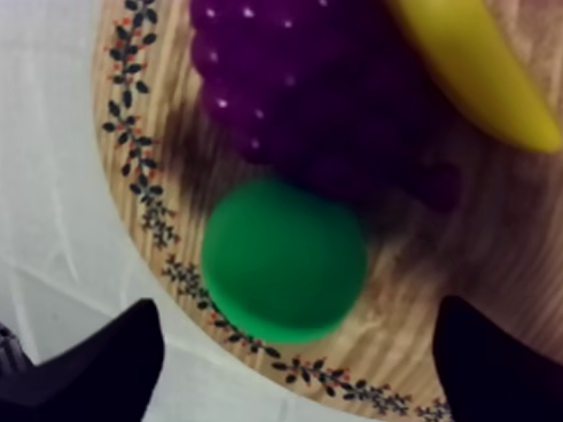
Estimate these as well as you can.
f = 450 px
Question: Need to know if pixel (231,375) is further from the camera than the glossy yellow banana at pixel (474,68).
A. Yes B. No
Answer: A

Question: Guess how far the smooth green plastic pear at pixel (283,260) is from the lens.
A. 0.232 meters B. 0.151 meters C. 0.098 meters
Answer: B

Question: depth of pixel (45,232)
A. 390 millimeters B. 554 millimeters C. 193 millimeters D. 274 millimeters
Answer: D

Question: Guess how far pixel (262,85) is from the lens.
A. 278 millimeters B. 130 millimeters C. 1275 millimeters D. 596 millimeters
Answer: B

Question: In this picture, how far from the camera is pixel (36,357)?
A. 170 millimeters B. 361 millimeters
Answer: B

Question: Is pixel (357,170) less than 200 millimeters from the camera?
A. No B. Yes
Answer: B

